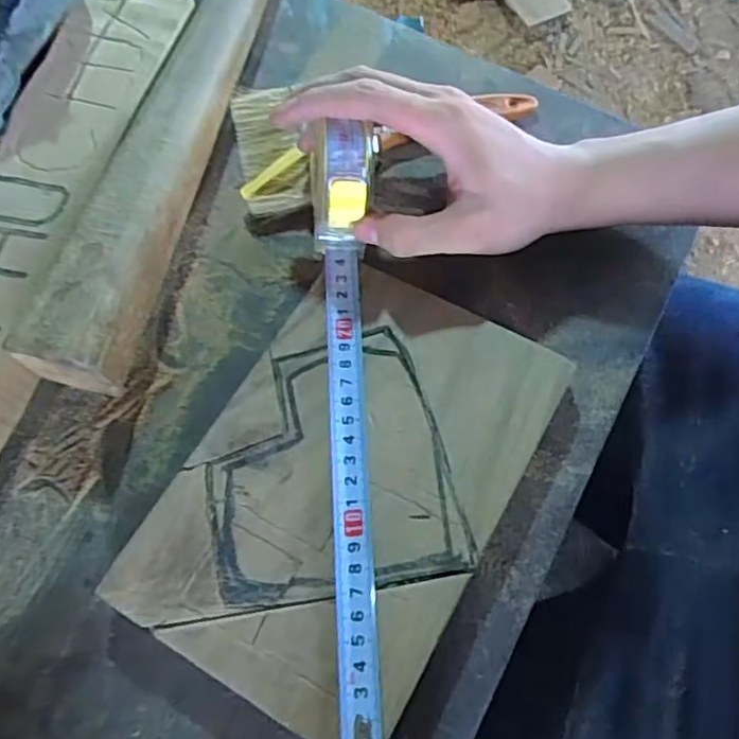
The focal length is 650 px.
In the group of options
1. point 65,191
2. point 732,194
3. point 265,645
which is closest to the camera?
point 265,645

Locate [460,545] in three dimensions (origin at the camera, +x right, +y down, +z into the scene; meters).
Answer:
(0.043, 0.081, 0.302)

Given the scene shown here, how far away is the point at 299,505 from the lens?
31.2 centimetres

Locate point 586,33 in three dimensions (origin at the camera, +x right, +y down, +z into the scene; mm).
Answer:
(501, -776, 1439)

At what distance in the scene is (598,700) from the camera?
341 millimetres

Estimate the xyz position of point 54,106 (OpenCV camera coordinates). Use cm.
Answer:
(-18.3, -15.3, 38.2)

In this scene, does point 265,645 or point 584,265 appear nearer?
point 265,645

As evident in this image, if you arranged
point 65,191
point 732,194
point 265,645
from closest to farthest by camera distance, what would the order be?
point 265,645
point 732,194
point 65,191

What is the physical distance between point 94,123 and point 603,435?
1.102ft

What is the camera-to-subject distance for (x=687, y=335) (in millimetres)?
390

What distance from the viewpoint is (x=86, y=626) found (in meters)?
0.32

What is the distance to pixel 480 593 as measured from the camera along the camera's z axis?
31.8cm

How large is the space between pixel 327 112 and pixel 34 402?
21.6 centimetres

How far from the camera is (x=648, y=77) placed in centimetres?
140.8

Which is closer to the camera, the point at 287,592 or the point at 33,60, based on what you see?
the point at 287,592

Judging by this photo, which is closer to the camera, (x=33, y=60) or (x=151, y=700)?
(x=151, y=700)

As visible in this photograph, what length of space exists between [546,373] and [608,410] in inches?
1.80

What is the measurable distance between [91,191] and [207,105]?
0.09m

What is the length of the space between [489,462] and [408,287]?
10.2cm

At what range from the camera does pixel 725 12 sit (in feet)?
4.77

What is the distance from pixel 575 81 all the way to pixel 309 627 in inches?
56.20

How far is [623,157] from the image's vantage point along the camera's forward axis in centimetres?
33.0

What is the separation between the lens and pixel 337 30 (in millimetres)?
442
